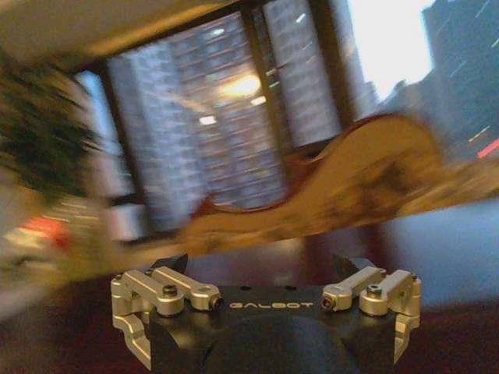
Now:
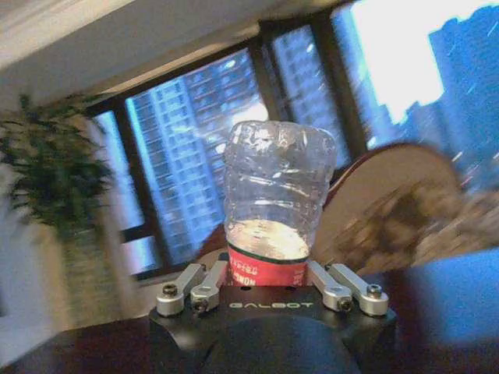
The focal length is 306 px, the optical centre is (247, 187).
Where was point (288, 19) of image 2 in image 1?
out of view
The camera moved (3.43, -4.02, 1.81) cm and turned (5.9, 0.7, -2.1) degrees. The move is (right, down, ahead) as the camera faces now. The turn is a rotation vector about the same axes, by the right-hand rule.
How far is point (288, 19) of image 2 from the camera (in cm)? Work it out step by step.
Same point in image 1: out of view, so can't triangulate
Depth: about 205.2 cm
